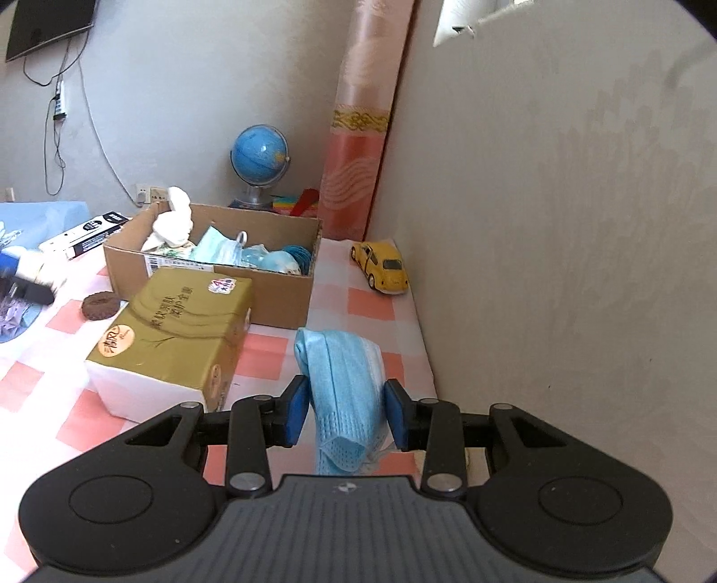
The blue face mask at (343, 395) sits twelve centimetres from the camera.
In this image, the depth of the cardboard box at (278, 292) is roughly thirty centimetres.
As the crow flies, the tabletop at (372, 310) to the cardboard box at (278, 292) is twelve centimetres.
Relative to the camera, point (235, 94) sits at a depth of one hundred two centimetres.
